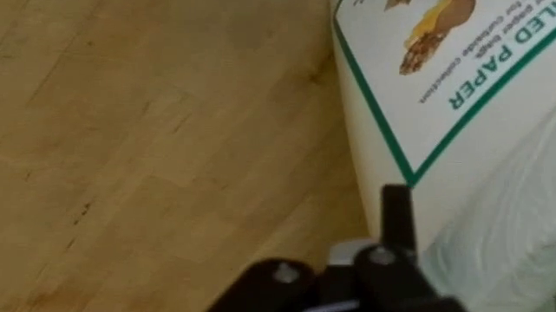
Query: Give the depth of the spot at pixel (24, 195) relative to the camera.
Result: 0.363 m
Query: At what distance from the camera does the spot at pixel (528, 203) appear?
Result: 0.132 m
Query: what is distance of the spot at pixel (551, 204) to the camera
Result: 0.130 m
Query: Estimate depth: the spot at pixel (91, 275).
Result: 0.414 m
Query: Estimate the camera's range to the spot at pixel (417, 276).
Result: 0.117 m
